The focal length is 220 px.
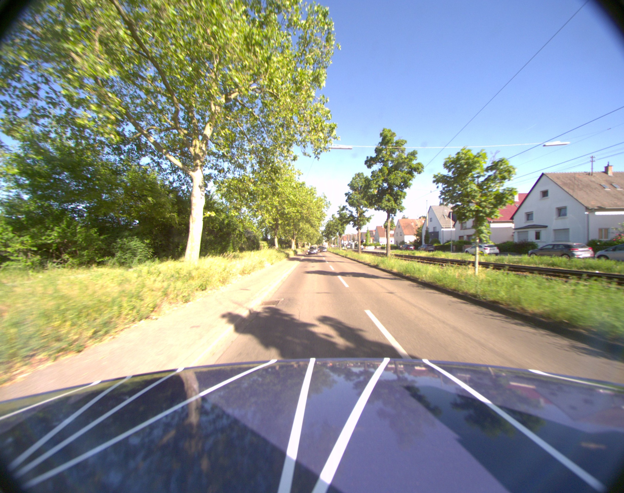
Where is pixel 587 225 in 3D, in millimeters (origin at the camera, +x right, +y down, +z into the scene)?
(31072, -2608, 24796)

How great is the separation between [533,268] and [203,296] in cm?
1824

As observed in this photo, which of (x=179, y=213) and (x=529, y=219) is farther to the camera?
(x=529, y=219)

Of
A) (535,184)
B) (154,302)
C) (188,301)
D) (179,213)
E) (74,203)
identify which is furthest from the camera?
(535,184)

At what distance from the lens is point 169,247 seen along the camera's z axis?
15964 millimetres

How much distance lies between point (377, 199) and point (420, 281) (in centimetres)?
909

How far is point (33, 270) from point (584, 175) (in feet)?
170

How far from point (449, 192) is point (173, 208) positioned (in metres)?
14.9

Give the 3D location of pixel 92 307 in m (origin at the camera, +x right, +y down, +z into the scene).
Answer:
(-3.71, 0.97, 3.69)

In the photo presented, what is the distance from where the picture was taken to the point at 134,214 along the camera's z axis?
11290mm

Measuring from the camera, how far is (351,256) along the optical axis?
85.4 ft

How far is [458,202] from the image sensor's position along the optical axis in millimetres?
7296

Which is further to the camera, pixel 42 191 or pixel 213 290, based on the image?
pixel 42 191

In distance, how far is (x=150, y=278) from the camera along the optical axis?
6.69 m

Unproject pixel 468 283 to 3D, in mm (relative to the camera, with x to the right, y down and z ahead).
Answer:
(4749, 1065, 6721)

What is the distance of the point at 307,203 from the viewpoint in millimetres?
25028

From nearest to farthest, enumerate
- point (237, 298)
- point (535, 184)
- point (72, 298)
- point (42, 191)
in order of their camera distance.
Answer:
point (72, 298) → point (237, 298) → point (42, 191) → point (535, 184)

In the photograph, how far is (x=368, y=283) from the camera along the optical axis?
9.71 metres

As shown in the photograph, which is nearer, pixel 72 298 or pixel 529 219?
pixel 72 298

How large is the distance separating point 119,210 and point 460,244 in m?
45.6

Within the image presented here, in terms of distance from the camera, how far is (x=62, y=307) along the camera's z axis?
3.45 m

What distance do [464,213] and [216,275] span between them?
880 centimetres

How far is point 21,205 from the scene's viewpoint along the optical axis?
9495mm
